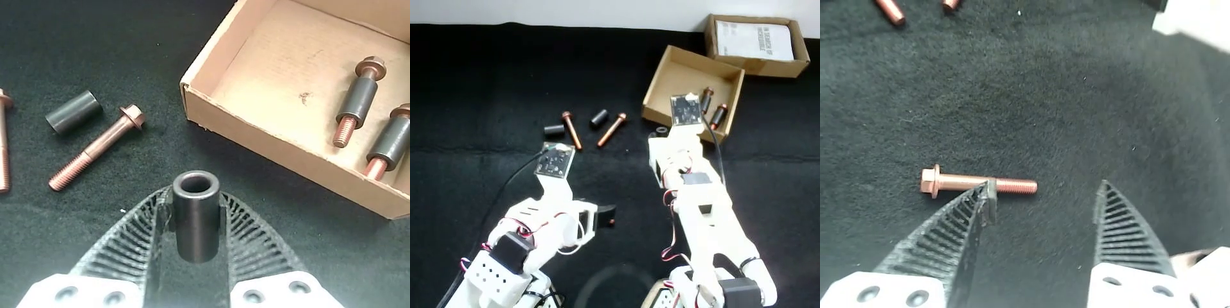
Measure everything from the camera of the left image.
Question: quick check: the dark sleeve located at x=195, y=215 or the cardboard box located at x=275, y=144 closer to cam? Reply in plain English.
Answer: Of the dark sleeve located at x=195, y=215 and the cardboard box located at x=275, y=144, the camera is closer to the dark sleeve.

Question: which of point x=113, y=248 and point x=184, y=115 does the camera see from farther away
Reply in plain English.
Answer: Measured from the camera, the farther of point x=113, y=248 and point x=184, y=115 is point x=184, y=115.

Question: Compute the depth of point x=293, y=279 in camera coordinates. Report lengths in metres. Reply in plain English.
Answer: Point x=293, y=279 has a depth from the camera of 0.08 m.

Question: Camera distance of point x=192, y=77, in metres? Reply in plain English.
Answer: Relative to the camera, point x=192, y=77 sits at a depth of 0.17 m.

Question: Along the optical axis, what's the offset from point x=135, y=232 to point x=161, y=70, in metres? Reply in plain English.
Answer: With point x=135, y=232 set to zero depth, point x=161, y=70 sits at 0.13 m.

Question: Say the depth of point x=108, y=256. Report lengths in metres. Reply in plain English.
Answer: The range from the camera to point x=108, y=256 is 0.09 m.

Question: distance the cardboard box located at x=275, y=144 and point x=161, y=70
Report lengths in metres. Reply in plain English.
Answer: Straight-line distance, the cardboard box located at x=275, y=144 to point x=161, y=70: 0.11 m.

